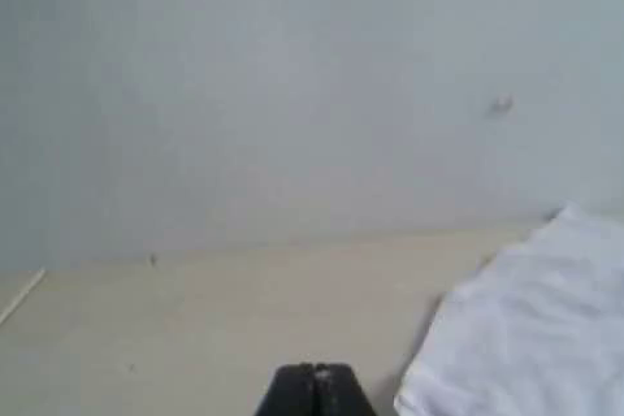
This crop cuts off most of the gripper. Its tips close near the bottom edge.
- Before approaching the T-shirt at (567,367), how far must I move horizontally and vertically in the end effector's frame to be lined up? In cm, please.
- Right 18.2 centimeters, down 17.1 centimeters
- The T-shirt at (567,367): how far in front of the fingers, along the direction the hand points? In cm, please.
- 29.4 centimeters
